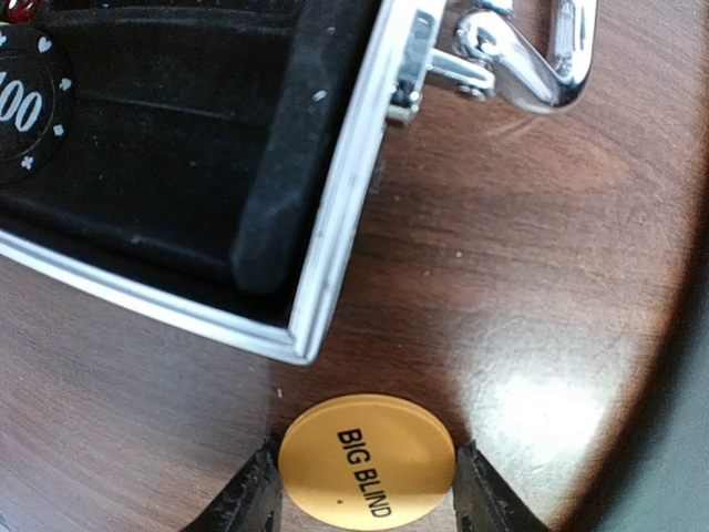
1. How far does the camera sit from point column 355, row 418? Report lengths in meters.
0.084 meters
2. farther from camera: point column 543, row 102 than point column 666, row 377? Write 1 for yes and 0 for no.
0
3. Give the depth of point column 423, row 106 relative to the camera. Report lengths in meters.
0.073 meters
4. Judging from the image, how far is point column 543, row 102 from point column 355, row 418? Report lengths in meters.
0.078 meters
